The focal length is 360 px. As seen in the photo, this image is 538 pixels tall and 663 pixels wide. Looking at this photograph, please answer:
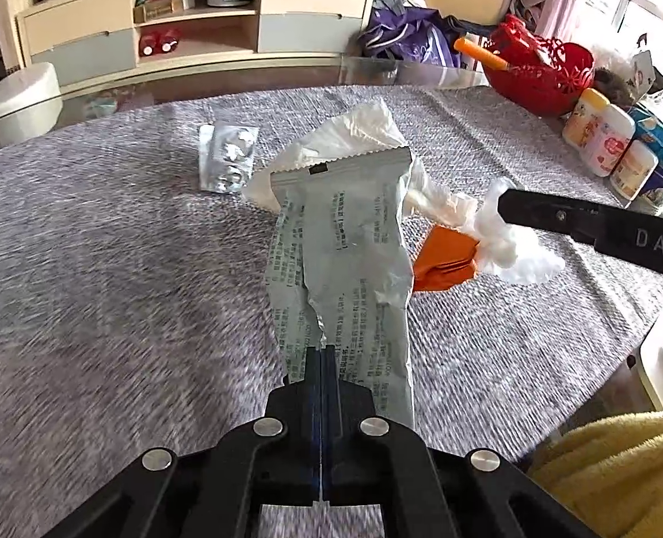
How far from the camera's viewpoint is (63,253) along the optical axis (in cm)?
18.5

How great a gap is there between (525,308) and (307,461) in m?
0.202

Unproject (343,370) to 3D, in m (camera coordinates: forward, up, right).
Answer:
(0.128, -0.038, 0.005)

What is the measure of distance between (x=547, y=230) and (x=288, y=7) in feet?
4.721

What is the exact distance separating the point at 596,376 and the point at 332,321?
202mm

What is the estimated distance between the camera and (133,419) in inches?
5.42

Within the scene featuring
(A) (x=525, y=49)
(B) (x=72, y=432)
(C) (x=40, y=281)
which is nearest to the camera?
(B) (x=72, y=432)

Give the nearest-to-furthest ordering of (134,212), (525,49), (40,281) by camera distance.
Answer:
(40,281), (134,212), (525,49)

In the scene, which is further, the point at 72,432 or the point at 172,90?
the point at 172,90

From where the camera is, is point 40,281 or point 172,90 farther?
point 172,90

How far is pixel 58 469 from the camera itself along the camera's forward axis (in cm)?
11.1

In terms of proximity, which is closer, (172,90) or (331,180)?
(331,180)

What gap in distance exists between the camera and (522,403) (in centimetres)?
17.3

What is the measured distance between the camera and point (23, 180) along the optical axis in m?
0.220

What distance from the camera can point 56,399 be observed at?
132 millimetres

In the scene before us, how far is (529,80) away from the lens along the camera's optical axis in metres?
0.411

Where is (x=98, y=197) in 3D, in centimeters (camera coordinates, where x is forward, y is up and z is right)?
(22.0, 5.4, -17.4)

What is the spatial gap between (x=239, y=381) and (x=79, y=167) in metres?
0.236

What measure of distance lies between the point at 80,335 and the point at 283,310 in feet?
0.397

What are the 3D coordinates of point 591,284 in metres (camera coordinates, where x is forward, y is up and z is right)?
(0.243, -0.013, 0.222)

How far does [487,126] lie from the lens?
389 millimetres

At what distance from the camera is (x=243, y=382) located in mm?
160

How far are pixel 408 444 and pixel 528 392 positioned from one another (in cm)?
15.1
